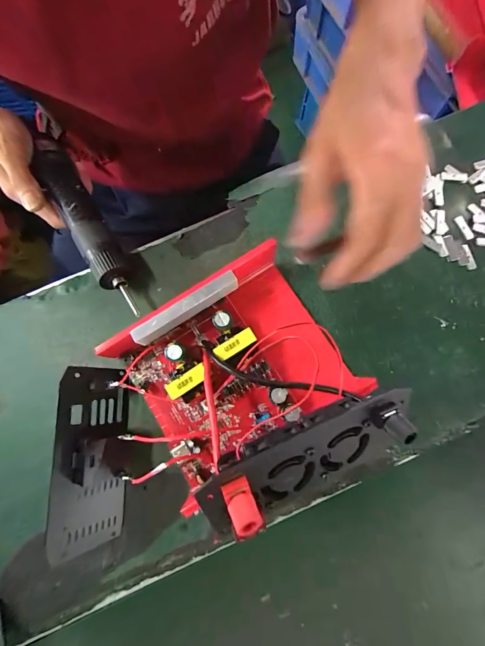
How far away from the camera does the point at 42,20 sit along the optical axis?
0.229 metres

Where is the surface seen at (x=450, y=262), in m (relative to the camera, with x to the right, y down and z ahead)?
(0.204, -0.059, 0.285)

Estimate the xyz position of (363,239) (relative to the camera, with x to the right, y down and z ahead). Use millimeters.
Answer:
(82, -57, 198)

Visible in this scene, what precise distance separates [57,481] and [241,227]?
266mm

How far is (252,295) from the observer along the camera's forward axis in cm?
26.6

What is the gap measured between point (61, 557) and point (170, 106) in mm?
437

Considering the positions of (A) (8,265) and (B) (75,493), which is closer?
(B) (75,493)

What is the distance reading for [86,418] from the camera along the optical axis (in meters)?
0.239

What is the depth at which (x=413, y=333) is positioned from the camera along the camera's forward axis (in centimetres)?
27.4

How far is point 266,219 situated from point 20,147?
240 mm

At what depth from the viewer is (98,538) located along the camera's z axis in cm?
23.2

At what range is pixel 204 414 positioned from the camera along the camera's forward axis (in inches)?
9.72

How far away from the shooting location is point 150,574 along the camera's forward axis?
0.243 metres

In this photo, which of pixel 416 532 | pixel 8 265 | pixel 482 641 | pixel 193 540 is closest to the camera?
pixel 193 540

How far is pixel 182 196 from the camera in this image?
17.27 inches

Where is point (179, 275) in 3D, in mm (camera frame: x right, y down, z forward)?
(-63, -47, 290)

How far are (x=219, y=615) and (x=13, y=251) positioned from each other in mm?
1028

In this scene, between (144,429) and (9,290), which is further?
(9,290)

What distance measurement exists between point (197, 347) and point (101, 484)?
0.135 meters

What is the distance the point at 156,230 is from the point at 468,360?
41.8 cm

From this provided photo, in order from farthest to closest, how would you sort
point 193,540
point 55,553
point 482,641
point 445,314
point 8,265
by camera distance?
point 482,641 → point 8,265 → point 445,314 → point 193,540 → point 55,553

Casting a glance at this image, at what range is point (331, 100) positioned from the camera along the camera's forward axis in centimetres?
20.0
